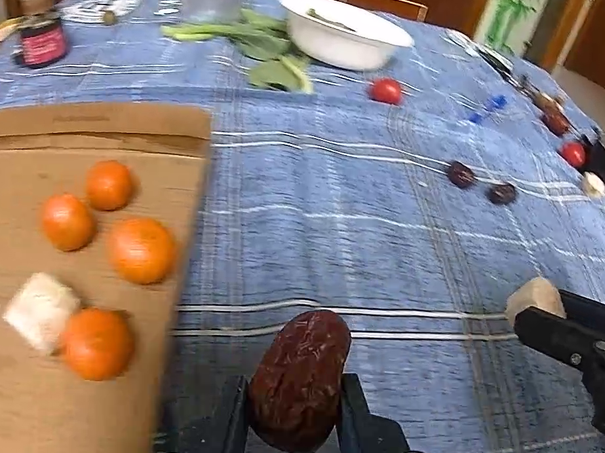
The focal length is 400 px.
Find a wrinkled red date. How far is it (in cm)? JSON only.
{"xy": [299, 379], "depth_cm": 10.9}
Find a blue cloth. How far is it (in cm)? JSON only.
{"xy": [360, 232], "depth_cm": 25.8}
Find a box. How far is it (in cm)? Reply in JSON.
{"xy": [97, 118], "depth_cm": 24.8}
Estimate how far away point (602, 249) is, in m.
0.301
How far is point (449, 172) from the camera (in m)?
0.309
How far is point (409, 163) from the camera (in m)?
0.313
